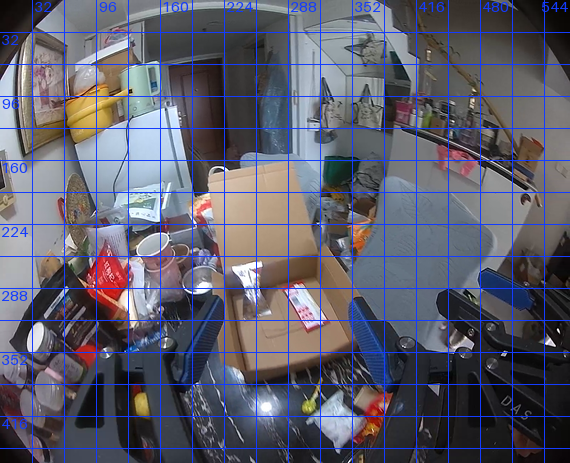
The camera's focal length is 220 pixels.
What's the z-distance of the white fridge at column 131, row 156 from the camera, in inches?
28.3 in
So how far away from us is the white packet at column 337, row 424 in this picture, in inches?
10.1 in
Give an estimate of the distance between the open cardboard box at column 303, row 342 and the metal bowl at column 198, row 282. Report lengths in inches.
12.2 in
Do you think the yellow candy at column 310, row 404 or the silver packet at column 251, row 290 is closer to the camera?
the yellow candy
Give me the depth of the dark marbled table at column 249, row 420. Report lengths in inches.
11.8 in
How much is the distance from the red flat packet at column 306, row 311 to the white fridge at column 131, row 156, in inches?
35.7 in
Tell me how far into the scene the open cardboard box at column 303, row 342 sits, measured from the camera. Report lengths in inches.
16.9 in
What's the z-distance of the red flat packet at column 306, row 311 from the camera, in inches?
18.9 in
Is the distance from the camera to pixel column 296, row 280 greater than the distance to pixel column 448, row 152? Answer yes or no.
no
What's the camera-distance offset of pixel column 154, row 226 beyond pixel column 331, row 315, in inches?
5.5 in
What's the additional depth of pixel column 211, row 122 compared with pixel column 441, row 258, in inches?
104.1 in
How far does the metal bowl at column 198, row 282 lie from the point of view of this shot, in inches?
21.4 in
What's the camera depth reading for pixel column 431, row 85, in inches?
45.3 in
